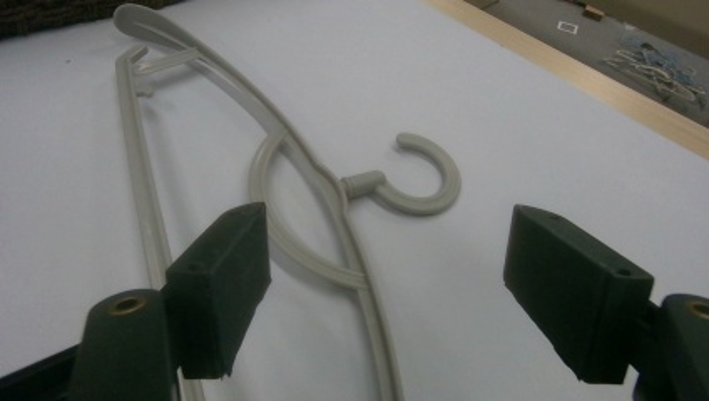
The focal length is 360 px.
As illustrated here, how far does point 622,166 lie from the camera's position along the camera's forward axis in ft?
0.89

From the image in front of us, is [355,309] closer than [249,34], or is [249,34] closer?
[355,309]

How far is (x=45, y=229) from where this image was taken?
7.38 inches

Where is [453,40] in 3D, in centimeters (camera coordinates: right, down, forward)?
(9.8, -15.6, 35.4)

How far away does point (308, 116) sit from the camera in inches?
10.36

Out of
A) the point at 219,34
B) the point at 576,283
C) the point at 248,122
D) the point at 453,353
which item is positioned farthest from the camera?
the point at 219,34

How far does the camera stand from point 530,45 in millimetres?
407

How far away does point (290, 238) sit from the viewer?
0.634 feet

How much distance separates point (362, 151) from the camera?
24.8cm

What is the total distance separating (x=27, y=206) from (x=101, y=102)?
88mm

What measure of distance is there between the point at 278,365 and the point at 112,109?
0.20m

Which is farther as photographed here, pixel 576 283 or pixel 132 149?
pixel 132 149

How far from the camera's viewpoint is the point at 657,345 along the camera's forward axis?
0.209 ft

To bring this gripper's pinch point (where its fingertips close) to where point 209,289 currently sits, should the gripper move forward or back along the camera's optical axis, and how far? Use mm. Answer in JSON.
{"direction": "back", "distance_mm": 46}

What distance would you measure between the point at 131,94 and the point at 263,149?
10.4 centimetres

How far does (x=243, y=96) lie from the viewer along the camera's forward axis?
0.27m

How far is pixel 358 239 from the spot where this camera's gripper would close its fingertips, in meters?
0.09

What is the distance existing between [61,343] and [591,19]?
2517 millimetres

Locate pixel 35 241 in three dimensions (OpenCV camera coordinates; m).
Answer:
(-0.161, 0.021, 0.183)

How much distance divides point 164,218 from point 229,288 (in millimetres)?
150

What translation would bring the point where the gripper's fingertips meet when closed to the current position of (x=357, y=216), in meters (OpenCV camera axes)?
(-0.007, 0.003, 0.103)

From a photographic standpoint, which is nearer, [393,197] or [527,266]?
[527,266]

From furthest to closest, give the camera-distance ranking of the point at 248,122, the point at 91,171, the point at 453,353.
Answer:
1. the point at 248,122
2. the point at 91,171
3. the point at 453,353

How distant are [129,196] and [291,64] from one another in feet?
0.54

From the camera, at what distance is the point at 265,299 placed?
0.18 meters

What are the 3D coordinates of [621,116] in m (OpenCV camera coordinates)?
(0.231, -0.073, 0.311)

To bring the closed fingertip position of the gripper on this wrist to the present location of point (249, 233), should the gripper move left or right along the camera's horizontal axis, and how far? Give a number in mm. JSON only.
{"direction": "left", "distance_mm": 33}
